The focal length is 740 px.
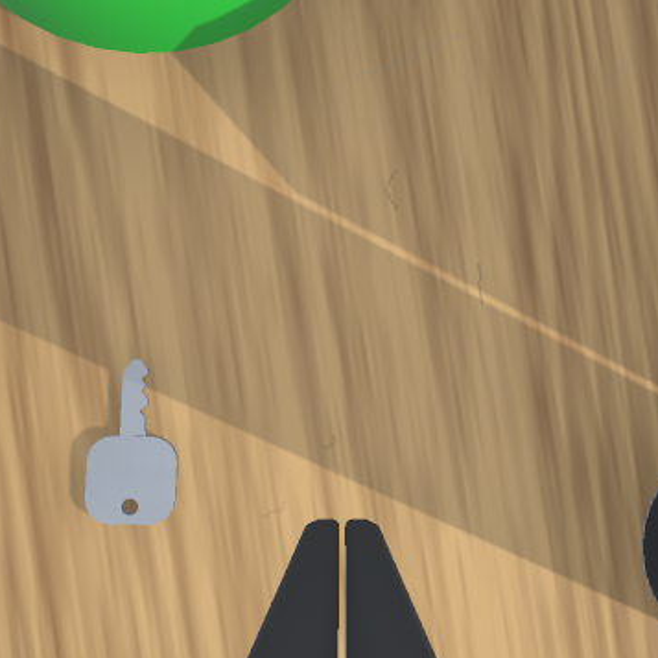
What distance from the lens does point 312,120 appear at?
19.1 centimetres

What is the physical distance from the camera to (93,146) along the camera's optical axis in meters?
0.186

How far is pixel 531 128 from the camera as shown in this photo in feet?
0.642

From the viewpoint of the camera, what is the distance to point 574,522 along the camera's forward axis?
0.627 feet

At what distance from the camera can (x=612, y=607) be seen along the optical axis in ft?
0.626

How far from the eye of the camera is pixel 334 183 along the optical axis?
19.1cm

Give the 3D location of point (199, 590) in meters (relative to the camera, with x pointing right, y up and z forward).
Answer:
(-0.032, -0.065, 0.183)

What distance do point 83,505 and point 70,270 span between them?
0.191ft

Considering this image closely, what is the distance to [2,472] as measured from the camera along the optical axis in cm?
18.0

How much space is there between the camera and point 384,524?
0.187 metres

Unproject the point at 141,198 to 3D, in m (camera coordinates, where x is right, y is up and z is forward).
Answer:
(-0.047, 0.033, 0.187)
